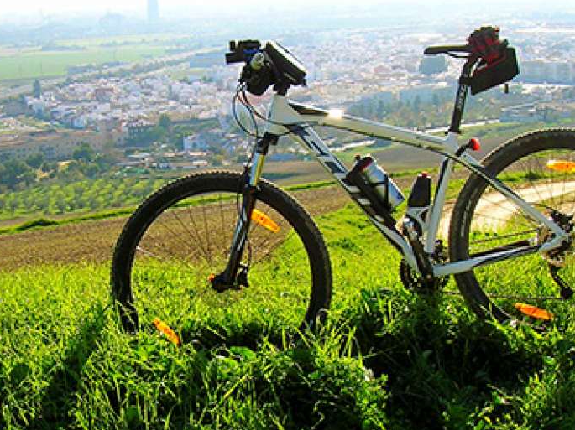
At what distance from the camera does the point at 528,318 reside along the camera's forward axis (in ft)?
13.5

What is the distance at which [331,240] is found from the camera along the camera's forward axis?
21.1 meters

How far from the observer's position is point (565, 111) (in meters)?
27.5

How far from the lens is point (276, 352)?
350 centimetres

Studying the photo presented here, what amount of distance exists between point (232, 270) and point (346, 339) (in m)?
0.77

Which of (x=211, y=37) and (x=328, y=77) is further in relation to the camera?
(x=211, y=37)

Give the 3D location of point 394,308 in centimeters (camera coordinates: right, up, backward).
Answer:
(59, -51, -401)

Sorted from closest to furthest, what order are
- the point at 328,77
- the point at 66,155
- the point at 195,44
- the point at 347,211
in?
the point at 328,77 < the point at 347,211 < the point at 66,155 < the point at 195,44

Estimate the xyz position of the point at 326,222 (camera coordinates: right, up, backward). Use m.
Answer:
(1.29, -0.25, -24.36)

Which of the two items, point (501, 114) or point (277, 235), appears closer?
point (277, 235)

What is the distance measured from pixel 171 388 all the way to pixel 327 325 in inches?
35.5

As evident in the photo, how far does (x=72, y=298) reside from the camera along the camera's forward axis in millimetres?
4370

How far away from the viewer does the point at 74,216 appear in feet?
129

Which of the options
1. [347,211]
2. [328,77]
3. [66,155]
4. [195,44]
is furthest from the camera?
[195,44]

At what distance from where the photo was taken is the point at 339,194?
32.7 m

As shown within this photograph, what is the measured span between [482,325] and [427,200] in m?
0.76

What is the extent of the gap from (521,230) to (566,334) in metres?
0.82

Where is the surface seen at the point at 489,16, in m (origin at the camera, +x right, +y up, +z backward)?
(11.08, 10.89, -39.87)

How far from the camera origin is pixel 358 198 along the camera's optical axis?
417 centimetres

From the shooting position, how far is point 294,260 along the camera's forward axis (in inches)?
171

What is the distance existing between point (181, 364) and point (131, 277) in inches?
36.6

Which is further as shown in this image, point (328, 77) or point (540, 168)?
point (328, 77)

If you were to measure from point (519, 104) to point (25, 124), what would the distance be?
210ft
